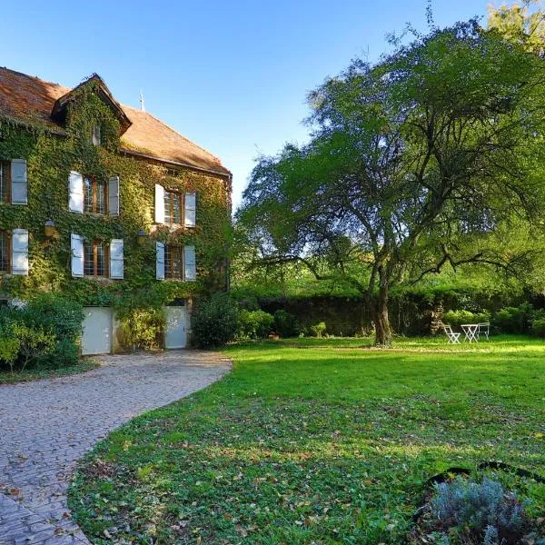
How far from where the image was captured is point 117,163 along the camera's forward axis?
18703mm

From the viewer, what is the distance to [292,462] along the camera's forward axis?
15.3 feet

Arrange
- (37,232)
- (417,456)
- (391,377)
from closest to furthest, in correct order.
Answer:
(417,456), (391,377), (37,232)

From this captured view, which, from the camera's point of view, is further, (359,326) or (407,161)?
(359,326)

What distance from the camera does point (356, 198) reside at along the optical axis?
1522cm

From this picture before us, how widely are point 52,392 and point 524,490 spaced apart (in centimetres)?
891

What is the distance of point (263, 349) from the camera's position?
1736 centimetres

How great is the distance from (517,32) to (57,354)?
15709 millimetres

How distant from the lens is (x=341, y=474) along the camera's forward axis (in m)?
4.27

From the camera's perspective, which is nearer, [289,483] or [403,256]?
[289,483]

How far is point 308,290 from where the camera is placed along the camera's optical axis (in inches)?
909

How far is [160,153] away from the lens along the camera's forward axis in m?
20.3

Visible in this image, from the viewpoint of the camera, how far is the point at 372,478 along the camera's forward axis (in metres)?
4.12

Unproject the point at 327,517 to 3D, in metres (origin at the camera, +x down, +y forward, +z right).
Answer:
(1.80, 3.48, 0.40)

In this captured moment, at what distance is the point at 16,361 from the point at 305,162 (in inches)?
382

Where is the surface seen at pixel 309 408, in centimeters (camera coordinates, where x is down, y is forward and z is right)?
(203, 709, 55)

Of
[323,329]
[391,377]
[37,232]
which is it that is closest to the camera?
[391,377]

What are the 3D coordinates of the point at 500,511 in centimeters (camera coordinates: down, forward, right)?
(140, 277, 133)

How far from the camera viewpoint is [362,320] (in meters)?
23.5

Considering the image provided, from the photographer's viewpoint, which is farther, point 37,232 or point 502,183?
point 37,232

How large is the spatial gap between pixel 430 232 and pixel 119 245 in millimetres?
11434

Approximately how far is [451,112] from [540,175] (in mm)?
2906

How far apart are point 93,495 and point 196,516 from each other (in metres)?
1.04
